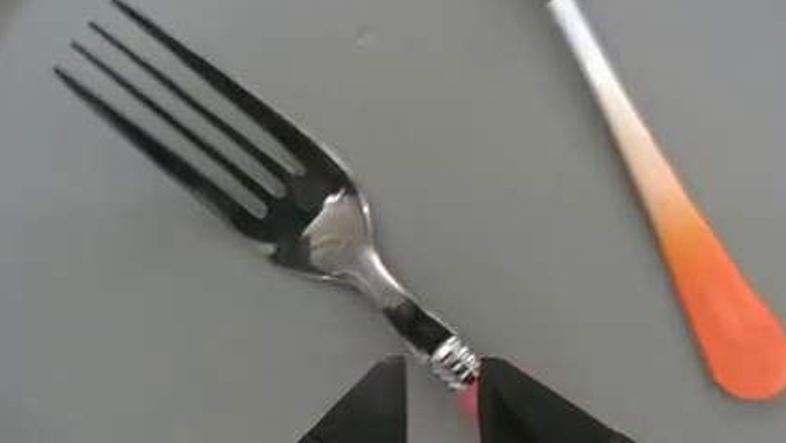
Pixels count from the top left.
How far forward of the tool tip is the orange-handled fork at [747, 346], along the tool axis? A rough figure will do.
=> 2 cm.
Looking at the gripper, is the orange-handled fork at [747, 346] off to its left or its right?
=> Right.
